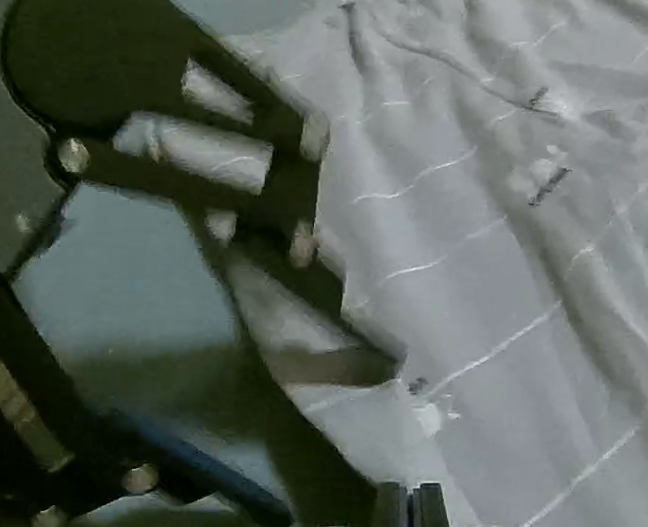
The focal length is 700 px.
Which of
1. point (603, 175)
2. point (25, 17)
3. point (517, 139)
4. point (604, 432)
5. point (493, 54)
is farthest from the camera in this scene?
point (493, 54)

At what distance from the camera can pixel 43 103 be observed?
0.513 feet

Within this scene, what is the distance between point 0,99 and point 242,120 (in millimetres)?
61

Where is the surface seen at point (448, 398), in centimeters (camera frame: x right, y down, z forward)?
(4.0, 4.4, 22.7)

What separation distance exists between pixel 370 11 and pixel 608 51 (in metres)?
0.13

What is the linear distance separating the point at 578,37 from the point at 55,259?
0.29 meters

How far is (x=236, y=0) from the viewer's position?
1.511 feet

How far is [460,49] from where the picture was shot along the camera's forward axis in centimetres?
34.9

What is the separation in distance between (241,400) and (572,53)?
0.777 feet

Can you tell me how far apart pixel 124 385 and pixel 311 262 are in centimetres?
11.5

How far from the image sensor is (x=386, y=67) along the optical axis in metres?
0.35

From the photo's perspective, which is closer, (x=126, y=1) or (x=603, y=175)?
(x=126, y=1)

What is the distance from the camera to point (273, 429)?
0.780 ft

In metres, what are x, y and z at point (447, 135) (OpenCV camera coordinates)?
(0.054, -0.058, 0.312)

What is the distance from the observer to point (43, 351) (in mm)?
162

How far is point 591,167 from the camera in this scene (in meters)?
0.26

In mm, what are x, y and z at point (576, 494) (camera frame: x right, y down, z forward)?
(75, 68, 194)

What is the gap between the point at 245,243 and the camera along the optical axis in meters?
0.19

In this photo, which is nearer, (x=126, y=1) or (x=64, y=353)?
(x=126, y=1)

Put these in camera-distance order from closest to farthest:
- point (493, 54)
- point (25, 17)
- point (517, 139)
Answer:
point (25, 17)
point (517, 139)
point (493, 54)

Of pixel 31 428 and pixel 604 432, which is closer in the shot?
pixel 31 428

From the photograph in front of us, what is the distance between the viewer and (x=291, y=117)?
182mm

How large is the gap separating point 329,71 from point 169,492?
0.24 metres
